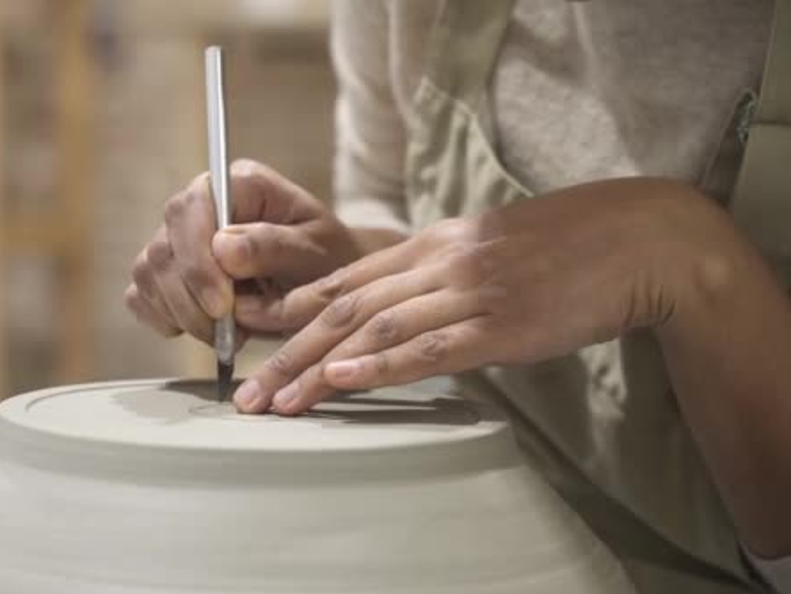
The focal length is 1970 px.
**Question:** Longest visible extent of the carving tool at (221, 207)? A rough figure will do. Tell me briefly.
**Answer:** Roughly 13 centimeters at its longest.

